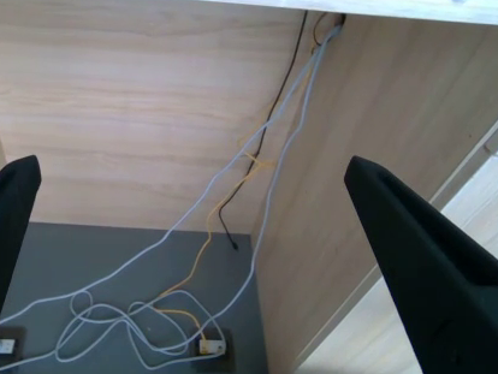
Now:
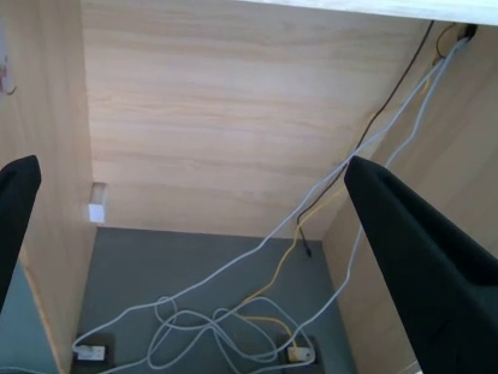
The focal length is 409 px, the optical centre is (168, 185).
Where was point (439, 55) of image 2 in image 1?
[316, 44]
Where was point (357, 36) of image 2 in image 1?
[237, 26]
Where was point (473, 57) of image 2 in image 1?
[343, 44]
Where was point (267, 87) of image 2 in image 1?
[160, 78]
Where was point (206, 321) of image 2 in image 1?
[119, 314]
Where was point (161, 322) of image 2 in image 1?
[74, 316]
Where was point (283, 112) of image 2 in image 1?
[181, 103]
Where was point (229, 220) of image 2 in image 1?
[154, 214]
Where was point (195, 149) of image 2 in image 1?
[104, 142]
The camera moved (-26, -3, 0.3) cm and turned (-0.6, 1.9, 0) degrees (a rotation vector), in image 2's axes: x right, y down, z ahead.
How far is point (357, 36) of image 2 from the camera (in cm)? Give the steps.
Same point in image 1: (237, 26)
Lens distortion: small
Without the rotation = (237, 26) rotated by (0.6, -1.9, 0) degrees = (223, 22)
Shift in x = 223 - 357 = -134 px
Pixels from centre = 223 - 168 = 55 px
Depth = (focal length * move right - pixels from centre * move ahead) / shift = (409 * (-26) - 55 * 0.3) / (-134) = (-10634 - 16.5) / (-134) = -10650.5 / (-134) = 79.5 cm
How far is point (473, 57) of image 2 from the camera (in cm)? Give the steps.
Same point in image 1: (343, 44)
Lens distortion: small
Without the rotation = (343, 44) rotated by (0.6, -1.9, 0) degrees = (328, 41)
Shift in x = 328 - 473 = -145 px
Pixels from centre = 328 - 168 = 160 px
Depth = (focal length * move right - pixels from centre * move ahead) / shift = (409 * (-26) - 160 * 0.3) / (-145) = (-10634 - 48) / (-145) = -10682 / (-145) = 73.7 cm
